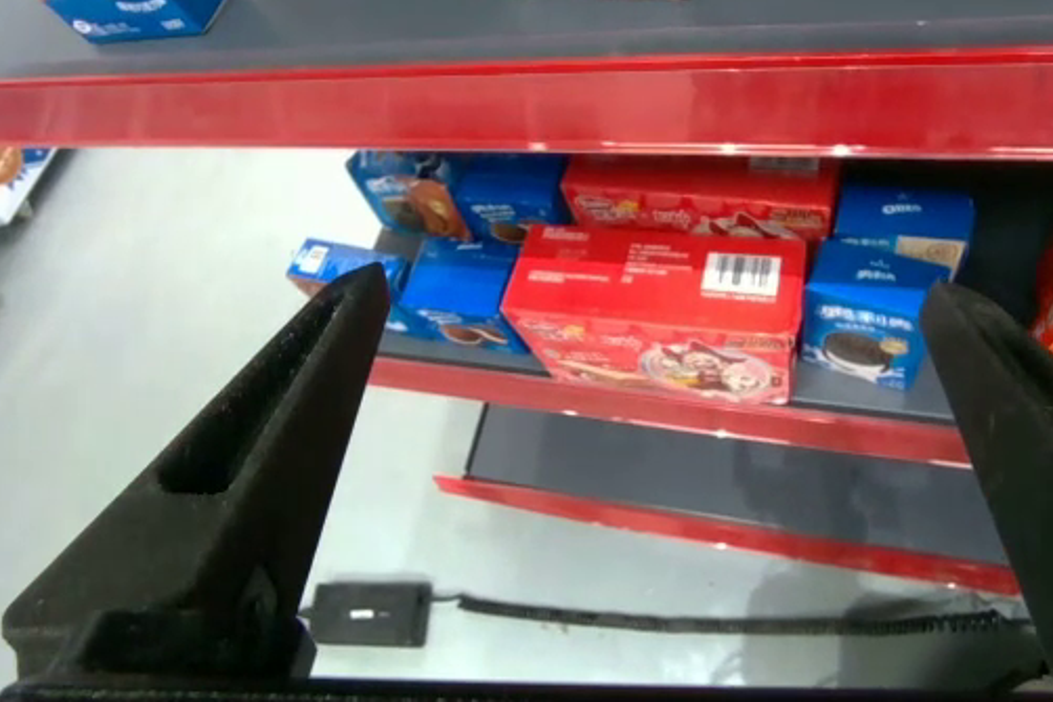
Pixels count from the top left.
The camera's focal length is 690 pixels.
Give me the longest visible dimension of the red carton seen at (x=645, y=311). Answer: It's about 23.8 centimeters long.
